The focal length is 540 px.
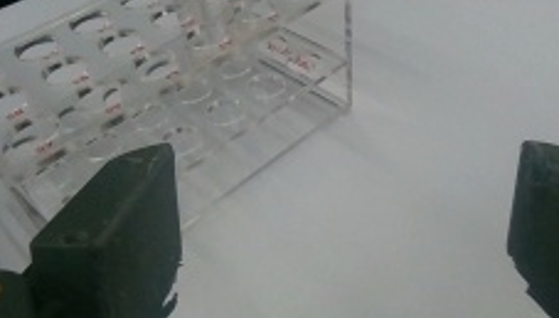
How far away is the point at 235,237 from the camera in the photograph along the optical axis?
0.225 meters

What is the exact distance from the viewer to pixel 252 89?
0.248 m

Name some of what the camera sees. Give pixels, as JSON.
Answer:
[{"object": "clear rack", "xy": [156, 99]}]

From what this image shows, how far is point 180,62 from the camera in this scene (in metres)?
0.201

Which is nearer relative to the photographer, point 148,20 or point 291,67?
point 148,20

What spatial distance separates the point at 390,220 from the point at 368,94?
8.5 centimetres

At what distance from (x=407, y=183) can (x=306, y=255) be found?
0.189 ft

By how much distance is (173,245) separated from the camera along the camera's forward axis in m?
0.097

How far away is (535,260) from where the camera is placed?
0.092m

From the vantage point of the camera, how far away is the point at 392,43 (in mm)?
314

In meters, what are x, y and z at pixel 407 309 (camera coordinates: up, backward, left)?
(-0.055, -0.192, -0.047)

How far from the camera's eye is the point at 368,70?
0.976 feet

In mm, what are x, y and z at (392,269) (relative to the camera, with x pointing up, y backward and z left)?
(-43, -204, -44)

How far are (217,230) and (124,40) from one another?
8.6 cm

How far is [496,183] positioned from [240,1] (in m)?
0.134

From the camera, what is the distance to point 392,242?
0.699ft

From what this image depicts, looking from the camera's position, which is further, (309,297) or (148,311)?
(309,297)

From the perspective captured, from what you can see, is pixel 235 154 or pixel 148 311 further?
pixel 235 154
